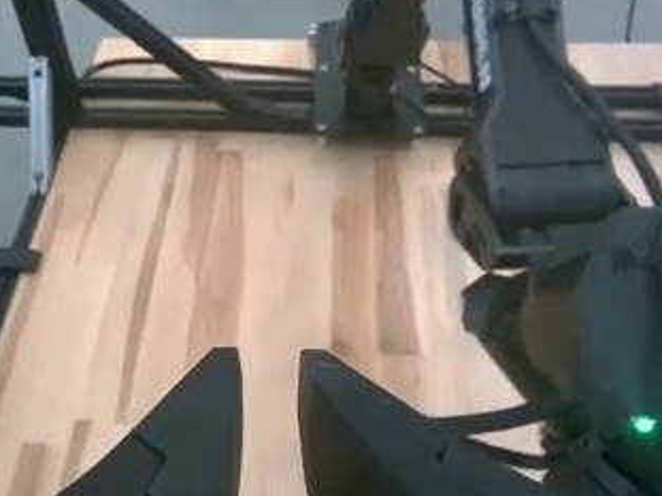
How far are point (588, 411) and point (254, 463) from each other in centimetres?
33.6

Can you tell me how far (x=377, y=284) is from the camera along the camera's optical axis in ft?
2.308

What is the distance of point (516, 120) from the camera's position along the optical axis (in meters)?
0.365

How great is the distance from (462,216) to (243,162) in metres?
0.448

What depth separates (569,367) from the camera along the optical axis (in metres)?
0.311

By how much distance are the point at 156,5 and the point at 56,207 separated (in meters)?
2.037

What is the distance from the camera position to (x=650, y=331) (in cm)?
28.7

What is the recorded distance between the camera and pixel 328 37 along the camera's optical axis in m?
0.914

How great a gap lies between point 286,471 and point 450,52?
58.9cm

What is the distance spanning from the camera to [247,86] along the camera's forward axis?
852 millimetres

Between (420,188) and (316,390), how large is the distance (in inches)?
27.80

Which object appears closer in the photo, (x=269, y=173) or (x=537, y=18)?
(x=537, y=18)

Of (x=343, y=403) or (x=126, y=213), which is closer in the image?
(x=343, y=403)

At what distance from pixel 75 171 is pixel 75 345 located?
23.7 centimetres

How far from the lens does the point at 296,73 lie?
0.889 m

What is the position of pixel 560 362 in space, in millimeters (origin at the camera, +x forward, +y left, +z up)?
(316, -96, -49)

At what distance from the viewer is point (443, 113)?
2.766 feet

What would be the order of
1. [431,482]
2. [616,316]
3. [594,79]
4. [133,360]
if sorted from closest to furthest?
[431,482], [616,316], [133,360], [594,79]

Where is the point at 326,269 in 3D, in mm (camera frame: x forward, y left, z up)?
(710, 7, -22)

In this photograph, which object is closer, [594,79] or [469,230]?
[469,230]

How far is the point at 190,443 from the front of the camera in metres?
0.071

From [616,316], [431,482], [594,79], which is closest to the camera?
[431,482]

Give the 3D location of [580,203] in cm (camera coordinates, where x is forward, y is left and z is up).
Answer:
(35.5, -11.6, 2.1)
